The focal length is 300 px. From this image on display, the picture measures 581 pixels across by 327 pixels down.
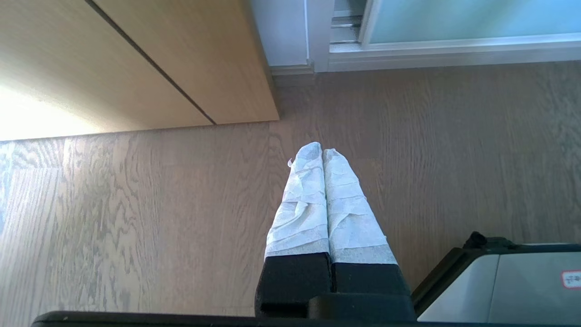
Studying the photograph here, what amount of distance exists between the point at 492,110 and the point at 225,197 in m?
0.668

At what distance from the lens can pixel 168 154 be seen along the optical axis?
724 mm

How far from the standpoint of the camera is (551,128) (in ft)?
2.248

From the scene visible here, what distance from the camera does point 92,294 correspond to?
68.0 cm

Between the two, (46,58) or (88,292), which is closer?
(46,58)

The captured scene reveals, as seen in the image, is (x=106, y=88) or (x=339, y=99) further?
(x=339, y=99)

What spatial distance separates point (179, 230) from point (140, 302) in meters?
0.180

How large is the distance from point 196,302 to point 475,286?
54.7 centimetres

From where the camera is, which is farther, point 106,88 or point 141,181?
point 141,181

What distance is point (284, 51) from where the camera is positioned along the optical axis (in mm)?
627

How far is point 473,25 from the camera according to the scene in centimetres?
60.1

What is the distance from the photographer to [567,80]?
70.2 centimetres

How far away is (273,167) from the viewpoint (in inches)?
27.99

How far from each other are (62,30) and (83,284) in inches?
22.78

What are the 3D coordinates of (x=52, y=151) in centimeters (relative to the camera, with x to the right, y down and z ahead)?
(-59.4, -4.4, 74.2)

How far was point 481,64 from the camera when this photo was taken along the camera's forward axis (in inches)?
28.45

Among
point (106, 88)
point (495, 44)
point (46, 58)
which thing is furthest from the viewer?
point (495, 44)

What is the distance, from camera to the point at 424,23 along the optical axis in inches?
23.32

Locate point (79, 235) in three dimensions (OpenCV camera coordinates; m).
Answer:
(-0.501, 0.160, 0.705)

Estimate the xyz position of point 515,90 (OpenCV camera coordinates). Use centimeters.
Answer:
(54.1, -18.6, 70.7)

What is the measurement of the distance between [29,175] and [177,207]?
392 mm

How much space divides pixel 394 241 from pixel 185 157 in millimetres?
524

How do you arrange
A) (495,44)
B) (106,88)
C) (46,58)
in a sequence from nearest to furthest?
(46,58), (106,88), (495,44)
